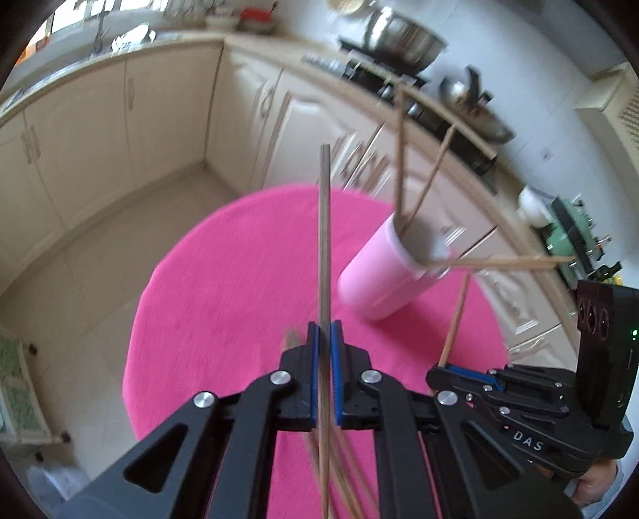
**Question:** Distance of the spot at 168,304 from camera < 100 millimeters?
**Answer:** No.

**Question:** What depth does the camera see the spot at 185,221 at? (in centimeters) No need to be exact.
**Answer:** 104

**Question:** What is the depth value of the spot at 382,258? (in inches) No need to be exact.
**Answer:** 9

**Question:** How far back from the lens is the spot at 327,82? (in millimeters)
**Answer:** 571

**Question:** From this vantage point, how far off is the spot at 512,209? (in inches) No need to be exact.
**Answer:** 22

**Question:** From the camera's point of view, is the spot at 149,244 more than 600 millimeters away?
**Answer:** Yes.

